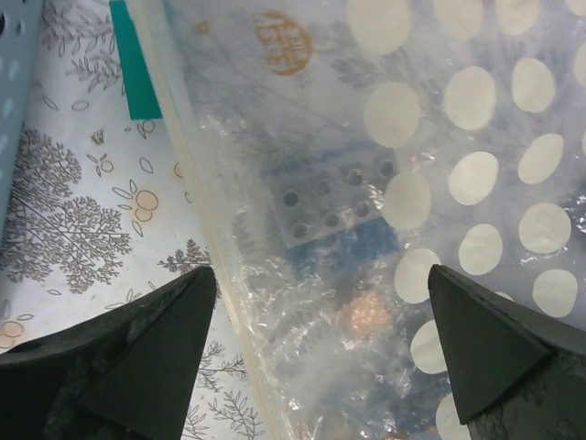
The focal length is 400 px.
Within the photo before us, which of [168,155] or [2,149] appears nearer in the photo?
[2,149]

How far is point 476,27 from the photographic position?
17.9cm

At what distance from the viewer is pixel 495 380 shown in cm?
9.0

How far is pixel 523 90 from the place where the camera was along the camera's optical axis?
0.195 meters

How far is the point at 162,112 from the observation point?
191 millimetres

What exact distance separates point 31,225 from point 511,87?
249mm

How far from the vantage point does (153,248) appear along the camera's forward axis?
0.712 ft

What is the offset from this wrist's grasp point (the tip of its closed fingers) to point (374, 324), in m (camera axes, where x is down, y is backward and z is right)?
(0.040, -0.075, 0.036)

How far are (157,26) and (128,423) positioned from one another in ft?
0.526

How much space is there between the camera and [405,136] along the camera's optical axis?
0.185m

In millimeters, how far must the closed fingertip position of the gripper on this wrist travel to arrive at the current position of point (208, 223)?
89

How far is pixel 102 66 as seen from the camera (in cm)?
19.0

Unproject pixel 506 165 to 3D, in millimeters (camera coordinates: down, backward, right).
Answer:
(-29, -202, 114)

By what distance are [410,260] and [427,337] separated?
4.5 centimetres

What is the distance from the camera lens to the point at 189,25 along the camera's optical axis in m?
0.191

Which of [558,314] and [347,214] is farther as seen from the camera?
[558,314]

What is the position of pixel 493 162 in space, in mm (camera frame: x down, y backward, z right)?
(-30, -200, 105)

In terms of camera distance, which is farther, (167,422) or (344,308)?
(344,308)

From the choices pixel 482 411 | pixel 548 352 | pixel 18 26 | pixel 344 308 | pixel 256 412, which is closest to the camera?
pixel 548 352

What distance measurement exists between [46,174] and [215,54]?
99 mm

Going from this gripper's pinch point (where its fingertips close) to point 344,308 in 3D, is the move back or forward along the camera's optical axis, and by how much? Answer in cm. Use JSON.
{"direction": "forward", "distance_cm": 7.4}

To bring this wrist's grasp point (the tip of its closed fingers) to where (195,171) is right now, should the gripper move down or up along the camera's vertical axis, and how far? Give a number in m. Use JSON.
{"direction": "up", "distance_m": 0.045}

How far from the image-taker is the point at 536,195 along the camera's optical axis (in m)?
0.210

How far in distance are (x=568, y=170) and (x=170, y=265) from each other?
0.742ft

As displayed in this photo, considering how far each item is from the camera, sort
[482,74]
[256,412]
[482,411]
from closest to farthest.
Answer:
[482,411]
[482,74]
[256,412]

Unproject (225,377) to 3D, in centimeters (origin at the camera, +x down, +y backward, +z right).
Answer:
(9.7, -24.7, -4.1)
